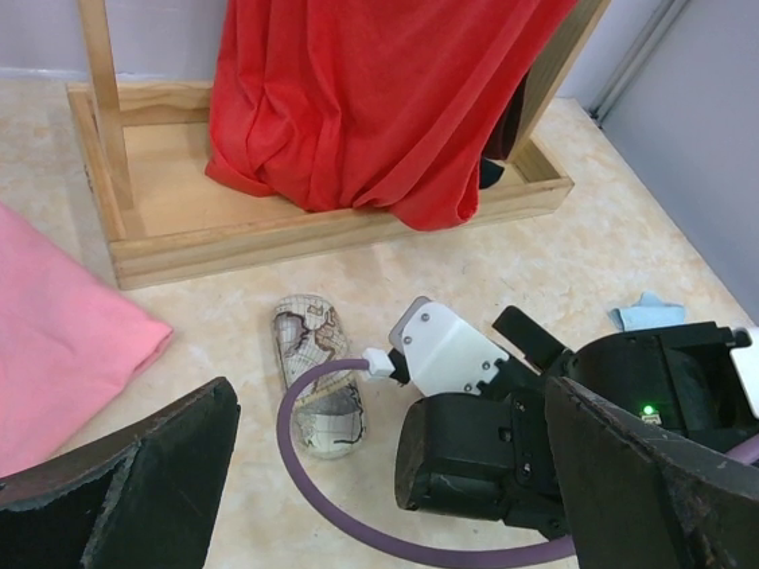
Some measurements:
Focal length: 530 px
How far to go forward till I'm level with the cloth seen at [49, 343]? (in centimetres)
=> 17.0 cm or so.
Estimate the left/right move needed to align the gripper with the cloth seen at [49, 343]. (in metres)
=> 0.273 m left to line up with the cloth seen at [49, 343].
